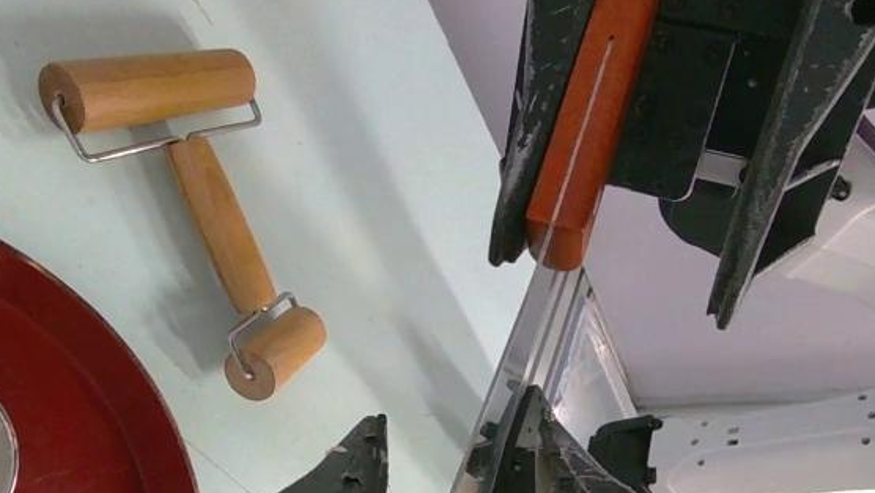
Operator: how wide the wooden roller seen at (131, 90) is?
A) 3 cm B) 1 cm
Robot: A) 3 cm
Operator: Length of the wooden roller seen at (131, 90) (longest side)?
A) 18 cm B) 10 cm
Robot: B) 10 cm
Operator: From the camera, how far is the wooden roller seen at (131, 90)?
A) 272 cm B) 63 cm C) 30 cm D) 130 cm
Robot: C) 30 cm
